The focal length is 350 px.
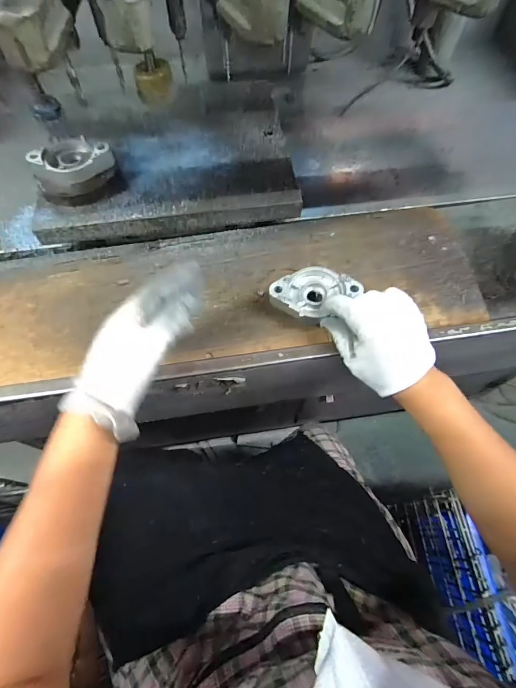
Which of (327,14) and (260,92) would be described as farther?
(260,92)

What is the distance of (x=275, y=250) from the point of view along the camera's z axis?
0.46m

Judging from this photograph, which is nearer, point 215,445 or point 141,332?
point 141,332

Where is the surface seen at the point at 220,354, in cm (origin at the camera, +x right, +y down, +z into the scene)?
(-4.4, 1.2, 40.8)

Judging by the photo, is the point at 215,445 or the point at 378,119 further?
the point at 215,445

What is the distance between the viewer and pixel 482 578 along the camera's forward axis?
0.64 m

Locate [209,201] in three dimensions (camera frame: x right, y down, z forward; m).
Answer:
(-0.064, -0.188, 0.467)

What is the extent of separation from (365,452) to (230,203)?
3.585ft

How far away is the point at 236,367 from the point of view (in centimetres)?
39.0

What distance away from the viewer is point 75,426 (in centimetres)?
27.2

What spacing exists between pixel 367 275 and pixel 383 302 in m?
0.09

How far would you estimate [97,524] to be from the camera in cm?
30.9

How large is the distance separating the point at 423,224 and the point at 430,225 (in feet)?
0.04

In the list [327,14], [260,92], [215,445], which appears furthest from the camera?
[215,445]

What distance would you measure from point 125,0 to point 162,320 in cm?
20.3

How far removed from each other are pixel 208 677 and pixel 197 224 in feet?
1.75

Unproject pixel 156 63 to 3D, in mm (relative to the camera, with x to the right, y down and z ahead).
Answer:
(-113, -311, 392)

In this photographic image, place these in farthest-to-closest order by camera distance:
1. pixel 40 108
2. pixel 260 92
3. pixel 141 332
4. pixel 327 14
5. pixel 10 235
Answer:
pixel 260 92
pixel 10 235
pixel 40 108
pixel 141 332
pixel 327 14

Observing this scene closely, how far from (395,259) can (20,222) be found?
537 mm

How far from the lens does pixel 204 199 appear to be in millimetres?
469

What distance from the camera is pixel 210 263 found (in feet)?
1.49

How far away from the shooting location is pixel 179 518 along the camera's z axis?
22.14 inches

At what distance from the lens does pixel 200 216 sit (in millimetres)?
473
